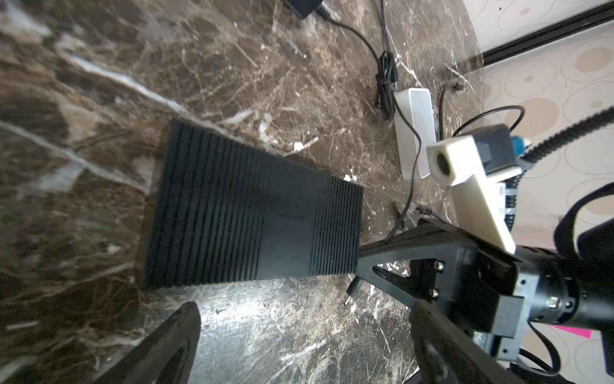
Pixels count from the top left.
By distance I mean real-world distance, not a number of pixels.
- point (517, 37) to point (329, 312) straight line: 90.2 centimetres
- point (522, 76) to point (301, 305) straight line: 88.7 centimetres
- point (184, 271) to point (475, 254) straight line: 18.8 centimetres
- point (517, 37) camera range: 62.3 centimetres
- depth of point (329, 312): 18.7 centimetres
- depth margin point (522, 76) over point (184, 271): 53.8 centimetres
